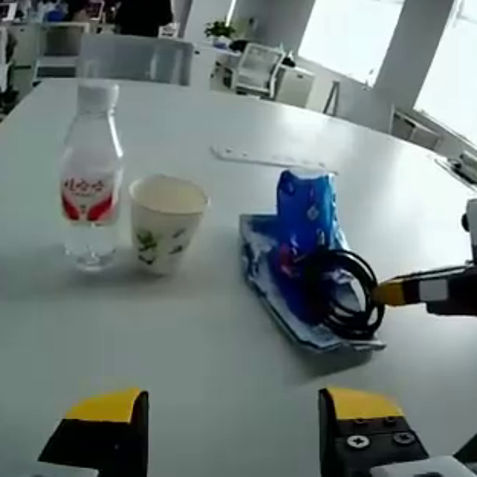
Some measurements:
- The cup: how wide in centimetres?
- Approx. 5.9cm.
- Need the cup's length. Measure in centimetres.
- Approx. 9.1cm.
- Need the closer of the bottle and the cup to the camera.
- The bottle.
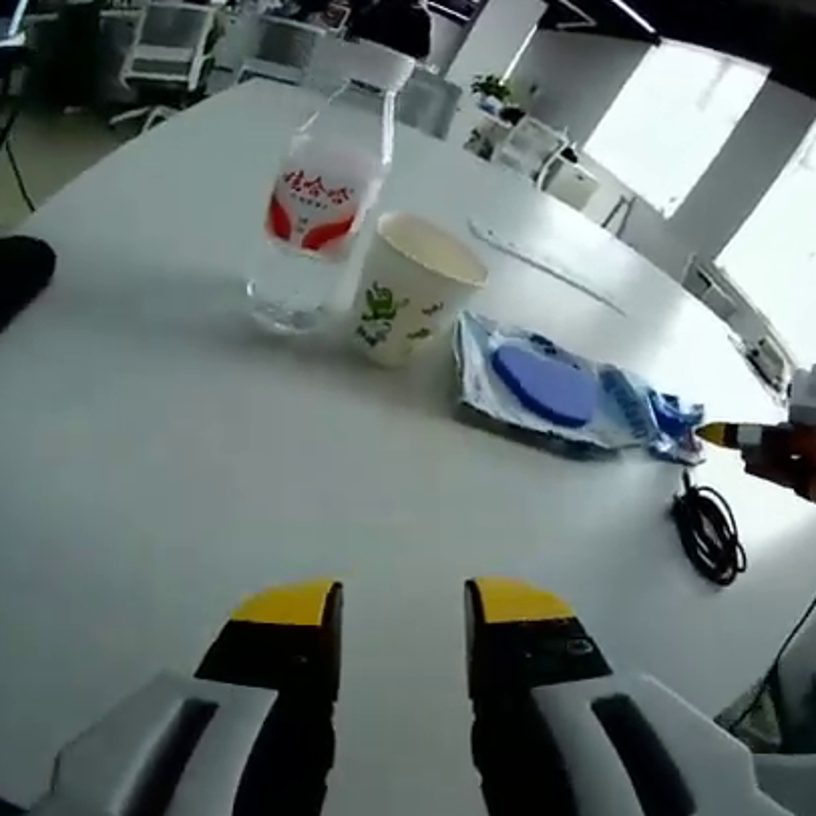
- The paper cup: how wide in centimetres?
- Approx. 6.5cm.
